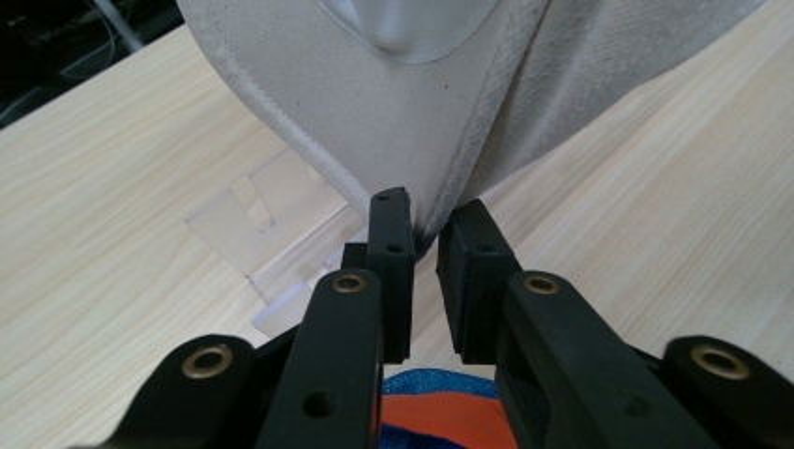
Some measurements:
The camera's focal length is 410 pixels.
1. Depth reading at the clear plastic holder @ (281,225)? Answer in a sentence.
The clear plastic holder @ (281,225) is at a depth of 0.228 m.
